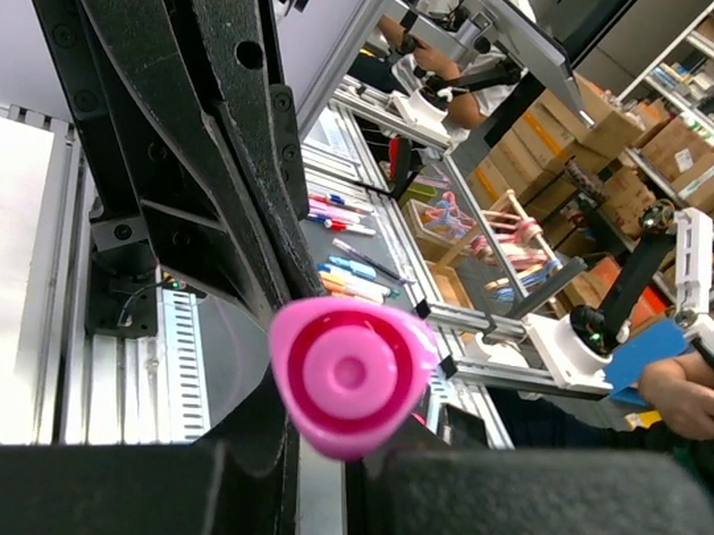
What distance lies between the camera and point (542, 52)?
74.8 centimetres

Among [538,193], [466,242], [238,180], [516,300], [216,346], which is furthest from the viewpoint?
[538,193]

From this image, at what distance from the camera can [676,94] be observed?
3834 millimetres

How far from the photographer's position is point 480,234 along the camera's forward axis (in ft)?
7.538

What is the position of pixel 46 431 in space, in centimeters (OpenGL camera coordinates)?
(-25.8, -13.7, -41.0)

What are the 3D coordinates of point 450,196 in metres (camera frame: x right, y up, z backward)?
(0.483, 0.370, -2.727)

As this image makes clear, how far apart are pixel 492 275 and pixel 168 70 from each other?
224.2 cm

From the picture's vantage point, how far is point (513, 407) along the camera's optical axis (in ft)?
3.013

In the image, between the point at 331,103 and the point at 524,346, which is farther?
the point at 331,103

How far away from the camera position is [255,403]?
0.307ft

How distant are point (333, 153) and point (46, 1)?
957 millimetres

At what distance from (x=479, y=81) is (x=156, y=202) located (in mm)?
1363

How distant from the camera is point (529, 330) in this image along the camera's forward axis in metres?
0.972

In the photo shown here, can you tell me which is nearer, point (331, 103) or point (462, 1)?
point (462, 1)

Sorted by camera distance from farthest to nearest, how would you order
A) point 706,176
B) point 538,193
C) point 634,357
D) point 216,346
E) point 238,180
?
point 538,193 → point 706,176 → point 634,357 → point 216,346 → point 238,180

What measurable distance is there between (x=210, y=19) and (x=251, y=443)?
109 millimetres

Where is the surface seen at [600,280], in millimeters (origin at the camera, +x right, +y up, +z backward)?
(1677, -93, -3607)

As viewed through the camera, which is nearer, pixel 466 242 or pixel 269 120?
pixel 269 120

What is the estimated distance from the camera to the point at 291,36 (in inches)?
29.12

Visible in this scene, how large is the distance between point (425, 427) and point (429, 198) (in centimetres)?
286.8

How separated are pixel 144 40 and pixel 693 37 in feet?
15.683

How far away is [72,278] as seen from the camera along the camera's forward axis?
0.529 m

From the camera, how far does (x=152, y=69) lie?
0.426 ft
